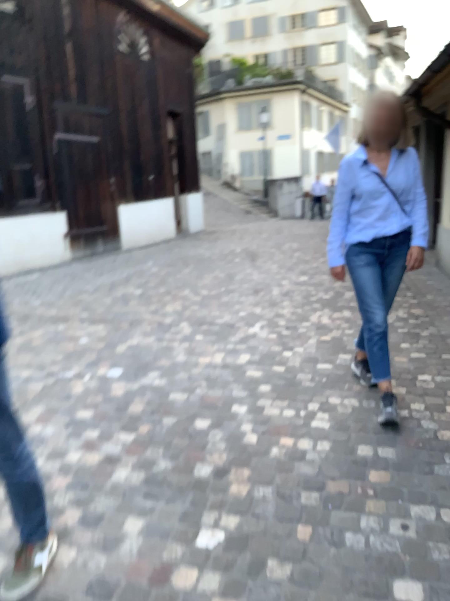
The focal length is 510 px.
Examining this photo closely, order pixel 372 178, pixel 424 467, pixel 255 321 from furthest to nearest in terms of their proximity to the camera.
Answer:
pixel 255 321 → pixel 372 178 → pixel 424 467

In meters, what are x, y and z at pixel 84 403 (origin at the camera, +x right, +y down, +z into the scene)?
(-0.84, 0.66, 3.04)

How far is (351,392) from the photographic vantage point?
296 cm

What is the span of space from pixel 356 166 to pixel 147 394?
181cm

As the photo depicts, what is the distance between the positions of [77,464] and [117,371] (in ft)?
3.78

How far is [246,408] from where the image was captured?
2865 millimetres

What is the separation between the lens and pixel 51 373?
353 centimetres

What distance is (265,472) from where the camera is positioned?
2.25m

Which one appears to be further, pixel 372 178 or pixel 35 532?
pixel 372 178

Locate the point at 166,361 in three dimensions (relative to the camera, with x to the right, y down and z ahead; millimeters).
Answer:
(-417, 489, 3658)

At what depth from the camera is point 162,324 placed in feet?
15.0

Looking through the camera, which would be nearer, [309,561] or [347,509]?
[309,561]

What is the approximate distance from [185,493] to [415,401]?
4.61 ft

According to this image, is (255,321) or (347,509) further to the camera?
(255,321)

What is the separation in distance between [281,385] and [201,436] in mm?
749

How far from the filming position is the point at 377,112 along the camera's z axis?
8.34 ft

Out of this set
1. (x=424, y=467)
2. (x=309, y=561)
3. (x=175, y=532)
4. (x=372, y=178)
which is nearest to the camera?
(x=309, y=561)

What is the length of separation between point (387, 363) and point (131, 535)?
1.67 meters

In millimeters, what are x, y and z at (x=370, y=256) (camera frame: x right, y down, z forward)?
(790, -205, 2727)

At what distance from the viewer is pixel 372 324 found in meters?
2.74

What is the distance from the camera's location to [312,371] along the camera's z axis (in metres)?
3.33

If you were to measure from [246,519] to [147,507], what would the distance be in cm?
41

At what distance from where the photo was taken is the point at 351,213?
2705 millimetres
